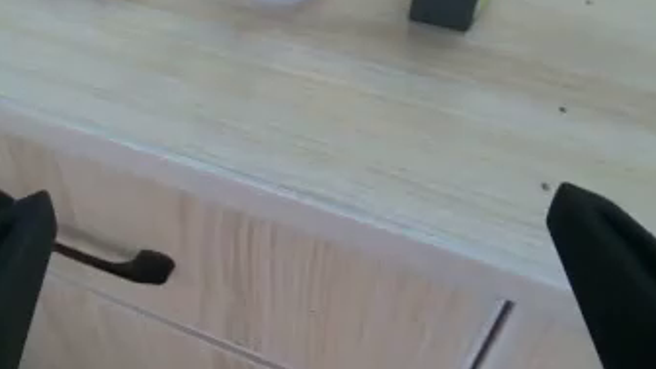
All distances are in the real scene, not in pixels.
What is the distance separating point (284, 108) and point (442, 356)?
14.0cm

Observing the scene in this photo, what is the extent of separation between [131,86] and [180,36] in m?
0.04

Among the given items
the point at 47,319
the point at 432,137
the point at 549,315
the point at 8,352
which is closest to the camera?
the point at 8,352

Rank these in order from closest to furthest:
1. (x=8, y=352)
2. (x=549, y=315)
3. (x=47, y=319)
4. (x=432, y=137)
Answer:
(x=8, y=352)
(x=549, y=315)
(x=432, y=137)
(x=47, y=319)

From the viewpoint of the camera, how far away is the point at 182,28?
1.145 feet

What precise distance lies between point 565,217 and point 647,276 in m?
0.03

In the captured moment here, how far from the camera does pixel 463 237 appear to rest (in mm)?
270

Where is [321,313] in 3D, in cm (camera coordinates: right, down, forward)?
(-0.4, 6.4, 31.2)

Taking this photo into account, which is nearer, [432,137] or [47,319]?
[432,137]

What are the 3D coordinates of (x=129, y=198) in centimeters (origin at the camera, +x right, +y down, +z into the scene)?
(-9.9, 0.7, 30.7)

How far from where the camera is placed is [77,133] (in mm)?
296

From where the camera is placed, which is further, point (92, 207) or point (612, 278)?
point (92, 207)

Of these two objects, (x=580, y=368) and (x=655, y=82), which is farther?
(x=655, y=82)

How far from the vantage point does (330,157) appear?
0.966 feet

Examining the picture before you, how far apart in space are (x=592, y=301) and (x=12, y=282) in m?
0.10

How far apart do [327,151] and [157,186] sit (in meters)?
0.08

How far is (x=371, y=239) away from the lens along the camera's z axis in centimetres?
26.8

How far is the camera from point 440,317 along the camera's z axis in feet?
0.92

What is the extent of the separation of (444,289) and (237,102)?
5.25 inches

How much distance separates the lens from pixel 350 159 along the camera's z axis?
0.29 meters

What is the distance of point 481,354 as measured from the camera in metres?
0.29

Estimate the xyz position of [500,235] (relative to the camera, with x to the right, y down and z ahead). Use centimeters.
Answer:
(7.0, 2.2, 27.3)

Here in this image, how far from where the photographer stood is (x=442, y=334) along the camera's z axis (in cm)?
28.9
